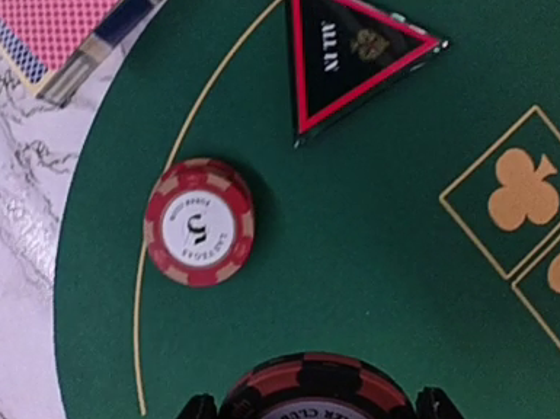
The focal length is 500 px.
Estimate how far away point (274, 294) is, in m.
0.182
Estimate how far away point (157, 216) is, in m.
0.171
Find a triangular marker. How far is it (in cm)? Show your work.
Pixel: (349, 45)
Opposite edges: (291, 59), (443, 49)
Span in pixels = √((443 - 291)² + (59 - 49)²) = 152 px
Real span ≈ 5.7 cm
Distance = focal length × real span / span in pixels = 500 × 5.7 / 152 = 18.8 cm
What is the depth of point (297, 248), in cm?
18.3
